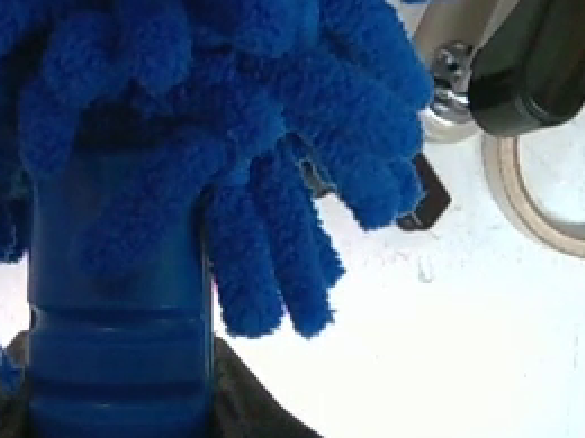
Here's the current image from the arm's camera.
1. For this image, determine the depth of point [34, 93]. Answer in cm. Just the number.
10.0
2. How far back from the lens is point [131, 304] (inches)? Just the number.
4.2
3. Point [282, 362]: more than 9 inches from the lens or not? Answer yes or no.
Yes.
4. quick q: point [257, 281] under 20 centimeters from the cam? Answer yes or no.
Yes.
